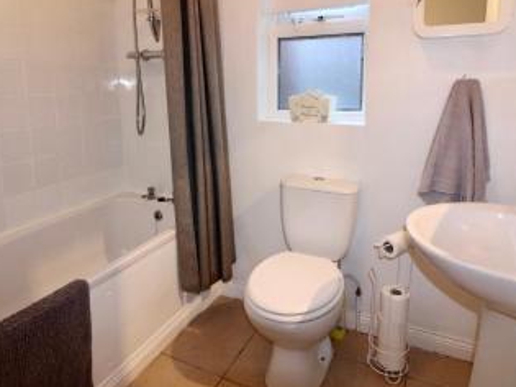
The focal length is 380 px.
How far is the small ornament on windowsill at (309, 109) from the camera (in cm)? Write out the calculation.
Edge pixels: (288, 106), (334, 106)
Real size ≈ 22.5 cm
Apparent size = 334 - 288 = 46 px
Distance = focal length × real size / apparent size = 380 × 22.5 / 46 = 185.9 cm
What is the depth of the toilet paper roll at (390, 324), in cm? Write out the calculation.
Edge pixels: (393, 285), (392, 373)
Real size ≈ 37.3 cm
Apparent size = √((393 - 392)² + (373 - 285)²) = 88 px
Distance = focal length × real size / apparent size = 380 × 37.3 / 88 = 161.1 cm
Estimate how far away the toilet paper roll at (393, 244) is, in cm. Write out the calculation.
Edge pixels: (377, 254), (408, 238)
Real size ≈ 12.4 cm
Apparent size = √((408 - 377)² + (254 - 238)²) = 35 px
Distance = focal length × real size / apparent size = 380 × 12.4 / 35 = 134.6 cm
